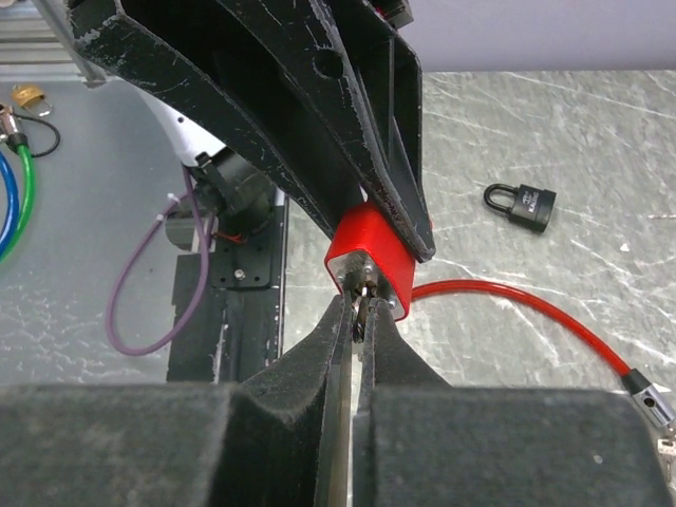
1. how far past the spot at pixel [378, 125] is the spot at pixel [630, 363], depth-wise
A. 534 millimetres
B. 333 millimetres
C. 856 millimetres
B. 333 millimetres
2. Give the depth of the spot at pixel [60, 139] relative to the camera.
A. 681 millimetres
B. 324 millimetres
A. 681 millimetres
3. What depth does the camera see the spot at pixel [461, 34] at?
A. 1277 millimetres
B. 362 millimetres
C. 680 millimetres
C. 680 millimetres
4. I'd like the distance from the camera to the spot at pixel [259, 132].
A. 149 millimetres
B. 234 millimetres
A. 149 millimetres
5. Guess how far the spot at pixel [218, 123] is from the lens.
A. 148 millimetres
B. 80 millimetres
C. 23 millimetres
D. 43 millimetres
A. 148 millimetres
